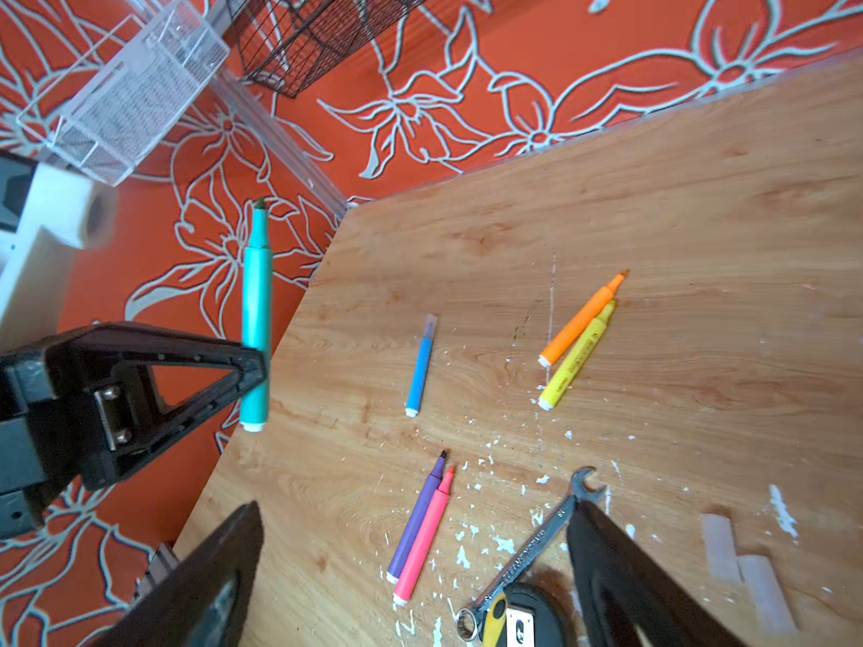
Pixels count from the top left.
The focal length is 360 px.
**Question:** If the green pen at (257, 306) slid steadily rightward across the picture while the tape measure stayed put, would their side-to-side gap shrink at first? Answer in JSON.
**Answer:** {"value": "yes"}

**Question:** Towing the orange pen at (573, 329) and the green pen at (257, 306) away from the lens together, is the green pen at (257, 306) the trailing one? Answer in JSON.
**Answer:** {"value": "yes"}

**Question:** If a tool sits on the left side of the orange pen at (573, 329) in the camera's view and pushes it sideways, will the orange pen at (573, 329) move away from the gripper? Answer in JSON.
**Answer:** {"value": "yes"}

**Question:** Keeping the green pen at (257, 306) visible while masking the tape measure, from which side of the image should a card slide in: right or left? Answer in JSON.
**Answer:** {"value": "right"}

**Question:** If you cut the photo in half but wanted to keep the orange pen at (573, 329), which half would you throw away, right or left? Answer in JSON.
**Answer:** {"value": "left"}

